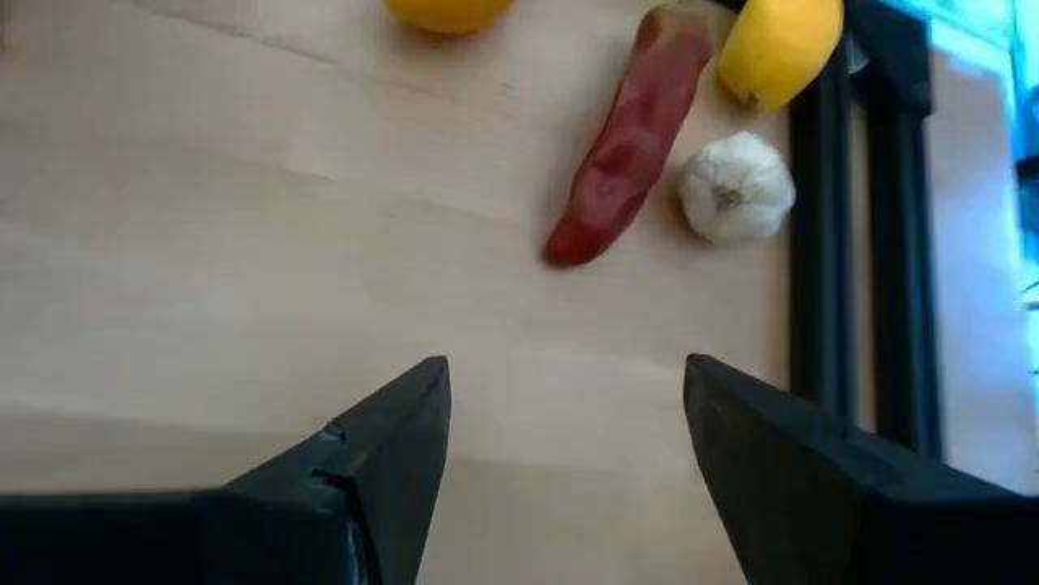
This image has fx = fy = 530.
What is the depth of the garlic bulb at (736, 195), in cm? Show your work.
True span: about 4.6 cm
Edges: (718, 140), (751, 239)
Apparent span = sqrt((751 - 718)^2 + (239 - 140)^2) = 104 px
Distance from the camera = focal length * true span / apparent span = 530 * 4.6 / 104 = 23.4 cm
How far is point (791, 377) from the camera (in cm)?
26.0
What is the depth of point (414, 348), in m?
0.206
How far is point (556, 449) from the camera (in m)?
0.217
